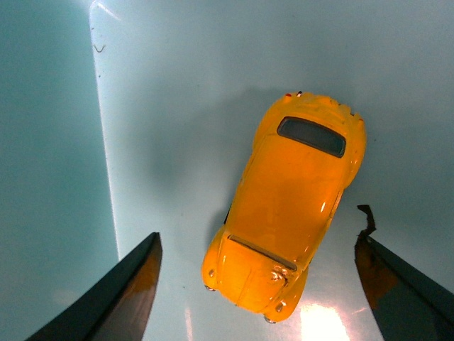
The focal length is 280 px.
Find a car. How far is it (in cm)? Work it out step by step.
Position in the image: (309, 142)
Endpoints: (237, 306), (331, 98)
Apparent span = √((331 − 237)² + (306 − 98)²) = 228 px
Actual span ≈ 8.5 cm
Distance from the camera = focal length × actual span ÷ apparent span = 280 × 8.5 ÷ 228 = 10.4 cm
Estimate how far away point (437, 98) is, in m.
0.118
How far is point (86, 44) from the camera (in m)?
0.154
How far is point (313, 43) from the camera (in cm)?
12.9
